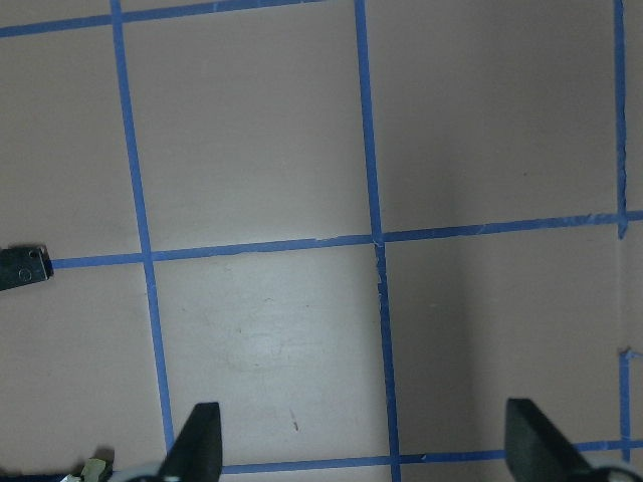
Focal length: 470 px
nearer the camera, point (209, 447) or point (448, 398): Point (209, 447)
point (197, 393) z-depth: 19.6 inches
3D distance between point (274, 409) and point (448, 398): 7.2 inches
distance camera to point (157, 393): 19.7 inches
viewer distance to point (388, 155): 18.3 inches
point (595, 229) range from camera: 18.3 inches
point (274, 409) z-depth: 19.6 inches
